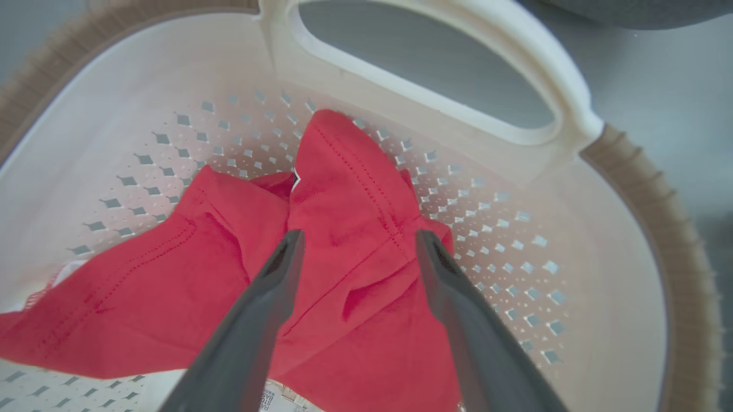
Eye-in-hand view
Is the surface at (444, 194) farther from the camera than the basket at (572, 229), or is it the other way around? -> the surface at (444, 194)
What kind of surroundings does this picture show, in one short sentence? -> The camera looks down into a pale plastic basket with small holes, standing on a grey surface.
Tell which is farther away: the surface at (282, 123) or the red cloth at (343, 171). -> the surface at (282, 123)
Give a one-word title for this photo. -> Laundry
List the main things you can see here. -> Red fabric, a white basket, two gripper fingers
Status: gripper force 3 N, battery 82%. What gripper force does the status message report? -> The status message reports a gripper force of 3 N.
